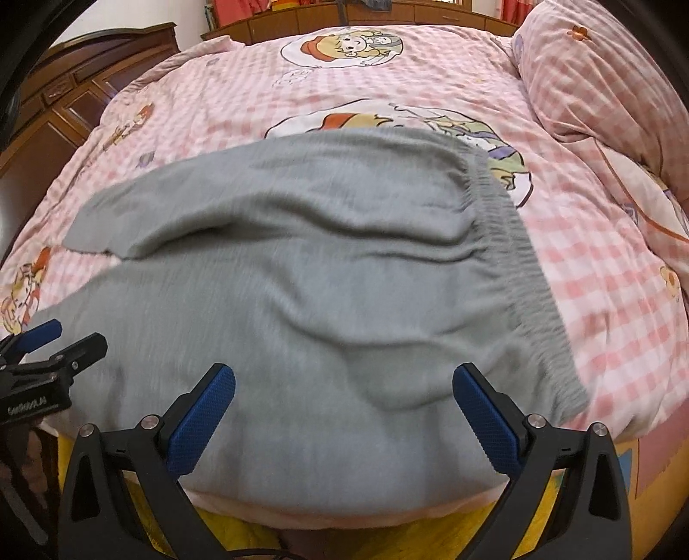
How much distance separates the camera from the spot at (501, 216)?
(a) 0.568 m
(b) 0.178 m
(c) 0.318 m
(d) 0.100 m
(b) 0.178 m
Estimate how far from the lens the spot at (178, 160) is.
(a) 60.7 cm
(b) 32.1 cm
(b) 32.1 cm
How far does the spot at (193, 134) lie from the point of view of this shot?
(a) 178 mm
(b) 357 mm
(b) 357 mm
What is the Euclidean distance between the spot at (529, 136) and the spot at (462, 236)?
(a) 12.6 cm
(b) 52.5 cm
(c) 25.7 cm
(c) 25.7 cm
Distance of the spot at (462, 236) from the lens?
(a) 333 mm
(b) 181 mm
(b) 181 mm
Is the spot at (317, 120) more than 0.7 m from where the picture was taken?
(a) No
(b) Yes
(a) No
